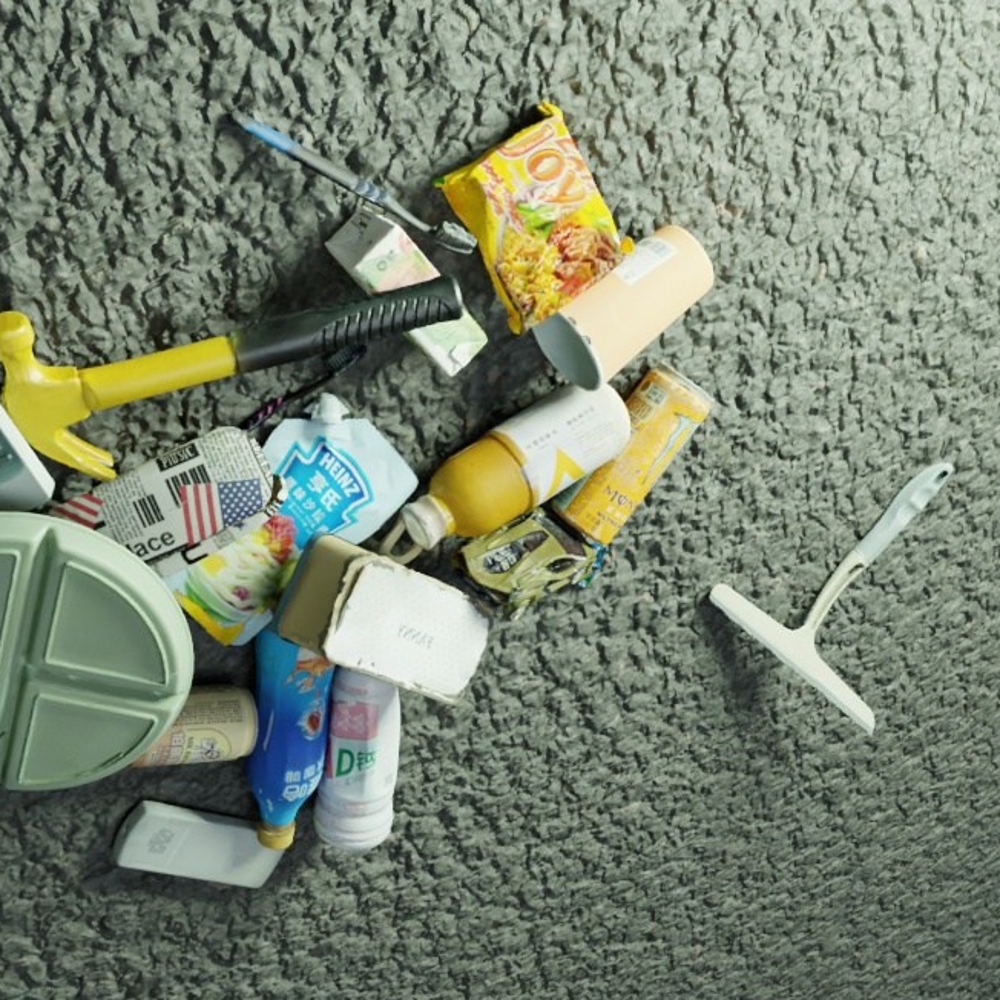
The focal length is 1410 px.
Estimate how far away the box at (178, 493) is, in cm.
94.4
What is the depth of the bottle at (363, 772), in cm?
114.4
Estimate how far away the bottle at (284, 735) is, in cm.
110.9
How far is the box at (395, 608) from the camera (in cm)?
102.9
